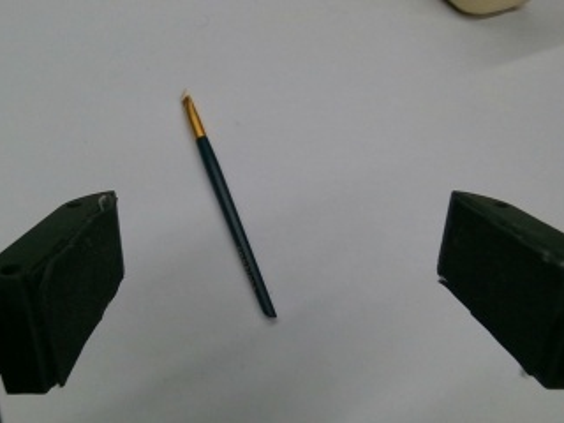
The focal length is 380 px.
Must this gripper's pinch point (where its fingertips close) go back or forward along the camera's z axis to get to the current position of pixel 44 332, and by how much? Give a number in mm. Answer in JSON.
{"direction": "back", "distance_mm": 43}

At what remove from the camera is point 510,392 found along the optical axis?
0.588ft

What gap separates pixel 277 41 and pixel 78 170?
0.569 feet

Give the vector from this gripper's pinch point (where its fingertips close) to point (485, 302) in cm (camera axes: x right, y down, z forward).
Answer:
(4.7, 2.5, -2.0)

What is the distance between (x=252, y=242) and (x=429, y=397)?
107mm

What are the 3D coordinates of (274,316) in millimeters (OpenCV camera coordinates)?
(-4, 48, 177)

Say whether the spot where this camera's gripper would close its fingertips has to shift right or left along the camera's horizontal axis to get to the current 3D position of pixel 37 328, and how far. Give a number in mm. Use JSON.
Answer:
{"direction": "left", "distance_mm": 41}

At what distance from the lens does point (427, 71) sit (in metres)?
0.295

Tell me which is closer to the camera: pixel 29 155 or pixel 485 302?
pixel 485 302

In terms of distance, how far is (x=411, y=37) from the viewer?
315 mm

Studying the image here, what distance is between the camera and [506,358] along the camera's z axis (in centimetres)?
18.7

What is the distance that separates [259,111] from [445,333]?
16.5cm

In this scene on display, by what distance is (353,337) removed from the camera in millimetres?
180

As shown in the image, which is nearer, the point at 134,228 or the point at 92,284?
the point at 92,284

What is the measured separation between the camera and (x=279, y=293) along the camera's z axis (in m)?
0.186

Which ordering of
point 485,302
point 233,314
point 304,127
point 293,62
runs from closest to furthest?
point 485,302
point 233,314
point 304,127
point 293,62

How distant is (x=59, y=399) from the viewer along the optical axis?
0.147 m

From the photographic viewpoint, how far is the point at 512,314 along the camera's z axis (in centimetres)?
8.1

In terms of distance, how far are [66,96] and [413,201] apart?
221 millimetres

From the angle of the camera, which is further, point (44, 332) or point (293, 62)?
point (293, 62)

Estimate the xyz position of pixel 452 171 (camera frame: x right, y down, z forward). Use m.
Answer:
(0.105, -0.025, 0.244)

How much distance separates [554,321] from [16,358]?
0.096 metres

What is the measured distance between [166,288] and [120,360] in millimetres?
36

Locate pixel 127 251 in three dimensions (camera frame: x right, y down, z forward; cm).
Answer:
(-7.6, 1.9, 18.4)

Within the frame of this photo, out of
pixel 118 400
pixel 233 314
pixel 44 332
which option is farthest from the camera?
pixel 233 314

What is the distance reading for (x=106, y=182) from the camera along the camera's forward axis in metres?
0.202

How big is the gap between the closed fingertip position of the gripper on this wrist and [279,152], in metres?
0.128
